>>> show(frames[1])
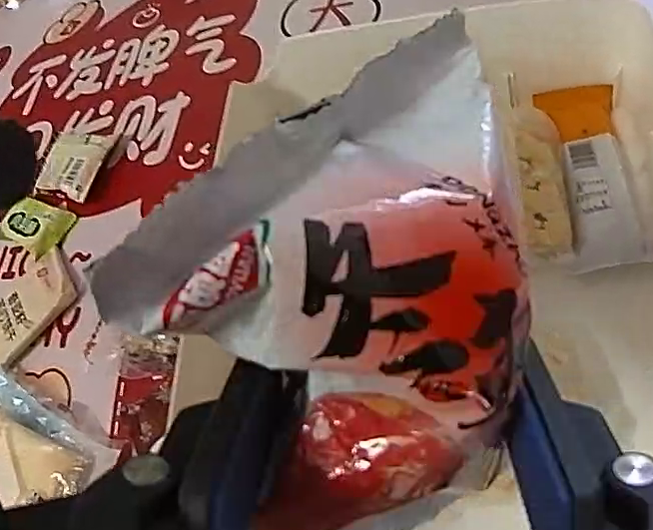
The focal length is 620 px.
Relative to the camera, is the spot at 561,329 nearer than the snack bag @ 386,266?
no
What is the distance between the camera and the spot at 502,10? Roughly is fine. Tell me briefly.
Depth: 31 cm.
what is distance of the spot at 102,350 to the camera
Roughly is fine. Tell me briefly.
Estimated at 40 cm.
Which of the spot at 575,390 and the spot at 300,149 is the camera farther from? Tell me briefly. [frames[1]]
That's the spot at 575,390.
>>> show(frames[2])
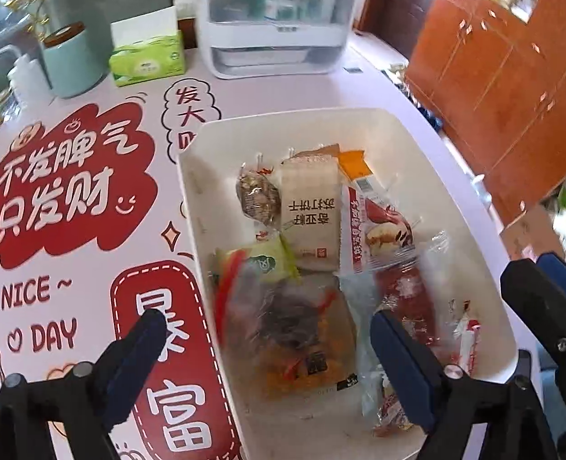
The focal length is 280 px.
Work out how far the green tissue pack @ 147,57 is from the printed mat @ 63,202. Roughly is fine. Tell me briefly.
I'd say 28 cm.
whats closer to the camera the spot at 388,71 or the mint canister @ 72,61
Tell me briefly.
The mint canister @ 72,61, by the look of it.
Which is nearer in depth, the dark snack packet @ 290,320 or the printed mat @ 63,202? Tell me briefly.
Closer: the dark snack packet
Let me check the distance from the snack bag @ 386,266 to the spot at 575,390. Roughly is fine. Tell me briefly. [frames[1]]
About 24 cm, straight-line.
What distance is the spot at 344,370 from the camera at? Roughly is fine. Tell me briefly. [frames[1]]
Its depth is about 9 cm.
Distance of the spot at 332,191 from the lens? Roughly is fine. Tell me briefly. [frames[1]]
About 10 cm from the camera.
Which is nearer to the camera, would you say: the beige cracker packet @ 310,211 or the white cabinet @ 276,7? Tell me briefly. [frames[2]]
It's the beige cracker packet.
